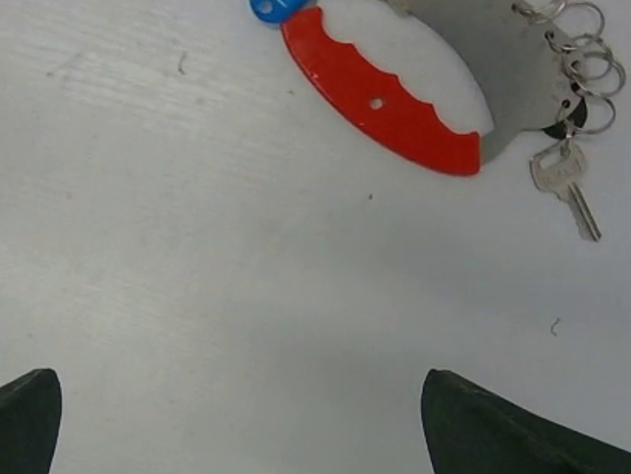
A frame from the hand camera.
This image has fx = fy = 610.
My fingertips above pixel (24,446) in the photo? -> yes
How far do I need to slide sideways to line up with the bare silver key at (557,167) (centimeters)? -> right by 15.1 centimetres
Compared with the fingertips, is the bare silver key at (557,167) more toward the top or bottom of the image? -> top
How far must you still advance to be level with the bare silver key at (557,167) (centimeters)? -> approximately 15.7 centimetres
